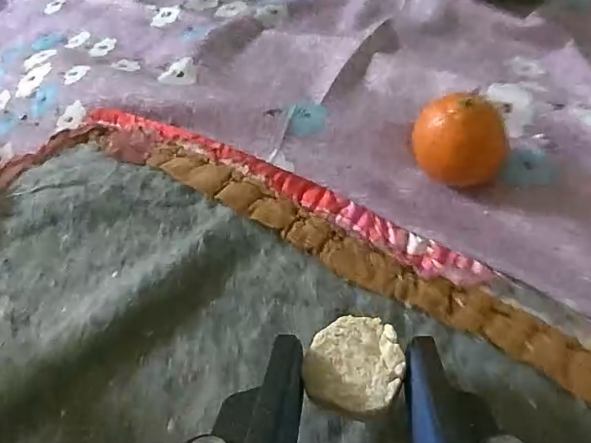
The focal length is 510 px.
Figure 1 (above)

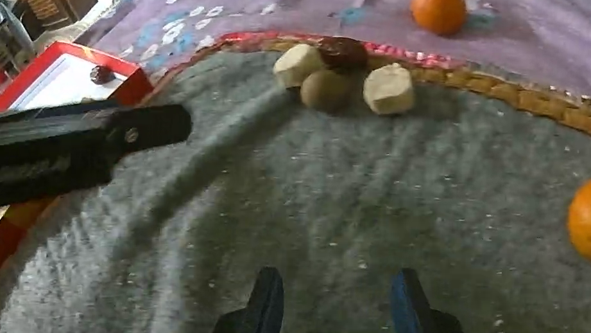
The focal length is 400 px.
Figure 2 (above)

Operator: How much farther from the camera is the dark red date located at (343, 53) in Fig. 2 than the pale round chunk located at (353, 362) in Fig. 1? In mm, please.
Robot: 95 millimetres
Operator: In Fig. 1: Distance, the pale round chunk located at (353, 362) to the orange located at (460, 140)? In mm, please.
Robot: 89 millimetres
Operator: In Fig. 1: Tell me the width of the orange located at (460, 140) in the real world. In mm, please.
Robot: 35 millimetres
